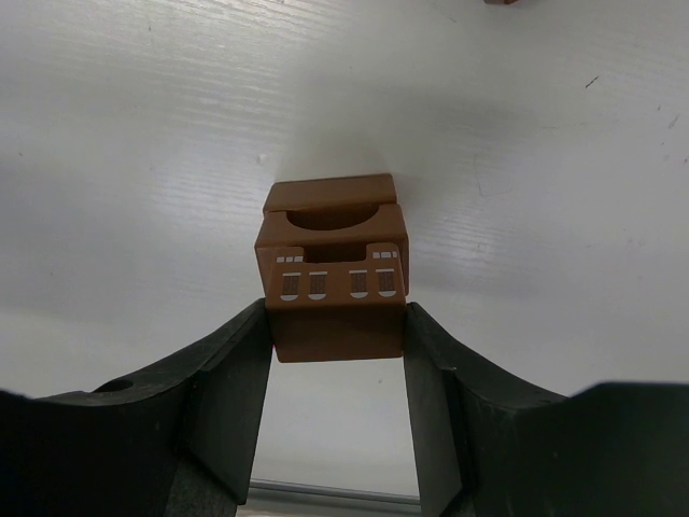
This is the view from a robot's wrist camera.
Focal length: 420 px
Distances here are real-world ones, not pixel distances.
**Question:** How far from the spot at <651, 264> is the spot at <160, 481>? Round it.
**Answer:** 10 inches

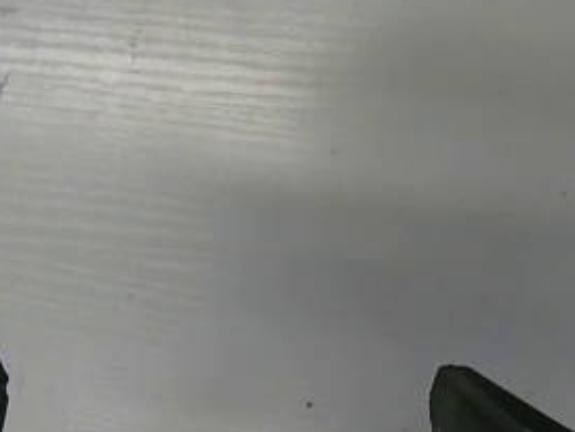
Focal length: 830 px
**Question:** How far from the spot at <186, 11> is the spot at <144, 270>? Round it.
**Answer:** 4 inches

